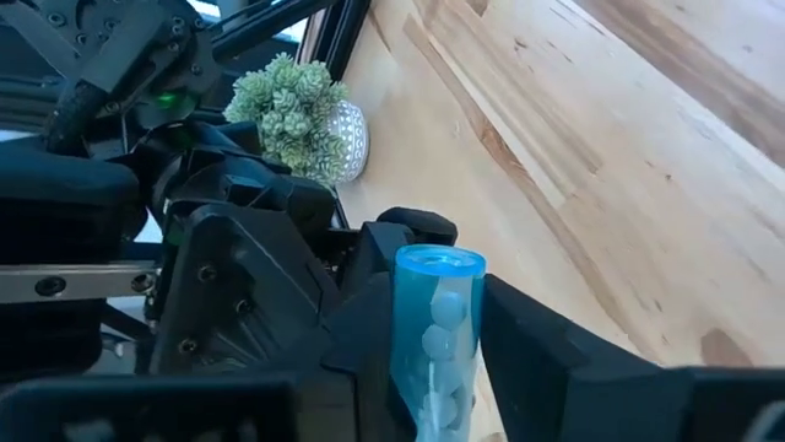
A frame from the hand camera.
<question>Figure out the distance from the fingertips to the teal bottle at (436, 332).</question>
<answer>Distance is 0.6in.</answer>
